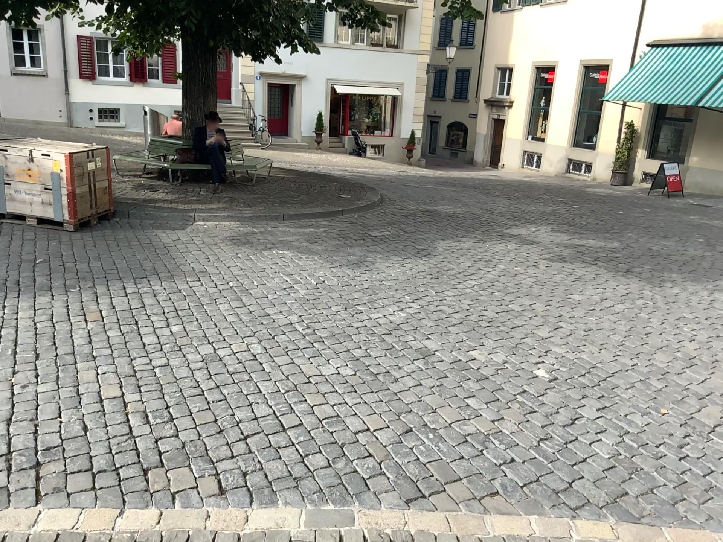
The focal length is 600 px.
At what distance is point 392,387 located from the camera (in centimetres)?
425

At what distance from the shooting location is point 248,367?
173 inches

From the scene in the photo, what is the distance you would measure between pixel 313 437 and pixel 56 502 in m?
1.38

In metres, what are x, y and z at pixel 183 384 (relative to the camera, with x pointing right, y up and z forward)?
(-1.17, -0.76, 4.09)

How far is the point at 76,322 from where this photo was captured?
16.1 feet

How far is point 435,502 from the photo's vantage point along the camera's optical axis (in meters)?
3.13

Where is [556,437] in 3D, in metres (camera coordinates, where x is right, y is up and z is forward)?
(1.26, -1.04, 3.78)

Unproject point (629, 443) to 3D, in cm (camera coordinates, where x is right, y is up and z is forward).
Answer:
(172, -108, 377)

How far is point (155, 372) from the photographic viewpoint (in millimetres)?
4211

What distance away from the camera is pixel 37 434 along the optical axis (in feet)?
11.2

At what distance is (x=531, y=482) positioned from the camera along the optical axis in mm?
3346

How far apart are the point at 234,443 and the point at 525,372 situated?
2.28 metres

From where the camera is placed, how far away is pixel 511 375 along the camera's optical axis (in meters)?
4.53

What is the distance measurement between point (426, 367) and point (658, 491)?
1751 mm

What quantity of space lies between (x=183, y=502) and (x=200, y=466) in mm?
294

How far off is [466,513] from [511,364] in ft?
6.03

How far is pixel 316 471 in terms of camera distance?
330cm
